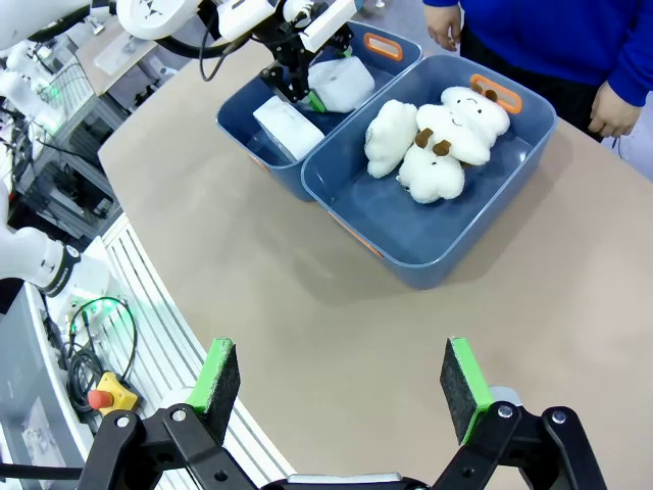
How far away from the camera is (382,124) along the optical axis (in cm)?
42.2

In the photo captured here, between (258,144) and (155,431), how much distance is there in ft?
1.790

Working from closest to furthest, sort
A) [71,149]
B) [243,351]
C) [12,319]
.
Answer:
[243,351]
[12,319]
[71,149]

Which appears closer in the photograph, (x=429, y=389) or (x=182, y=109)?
(x=429, y=389)

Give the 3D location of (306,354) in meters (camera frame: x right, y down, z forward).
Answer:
(-0.024, 0.122, 0.429)

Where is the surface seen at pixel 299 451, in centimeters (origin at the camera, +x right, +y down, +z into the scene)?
(-3.2, 22.9, 38.3)

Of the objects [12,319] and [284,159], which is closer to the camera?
[284,159]

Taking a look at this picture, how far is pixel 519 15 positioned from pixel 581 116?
0.236m

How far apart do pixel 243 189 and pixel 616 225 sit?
54.2 centimetres

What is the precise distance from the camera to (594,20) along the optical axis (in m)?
0.353

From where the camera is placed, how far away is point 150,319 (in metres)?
0.703

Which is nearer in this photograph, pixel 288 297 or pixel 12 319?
pixel 288 297

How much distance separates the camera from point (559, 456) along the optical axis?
7.1cm

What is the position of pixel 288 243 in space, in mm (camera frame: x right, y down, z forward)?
(-53, -12, 497)

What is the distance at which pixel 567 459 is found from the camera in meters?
0.068

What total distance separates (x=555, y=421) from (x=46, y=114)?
1.663 meters

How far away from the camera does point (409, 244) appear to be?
1.420ft

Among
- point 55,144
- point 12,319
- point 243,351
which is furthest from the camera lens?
point 55,144

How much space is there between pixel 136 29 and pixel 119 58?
1343 millimetres

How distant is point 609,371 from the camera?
313 mm

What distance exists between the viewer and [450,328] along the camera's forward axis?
0.392 m

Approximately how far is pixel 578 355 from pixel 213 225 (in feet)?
1.727

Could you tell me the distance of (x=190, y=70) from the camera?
30.76 inches
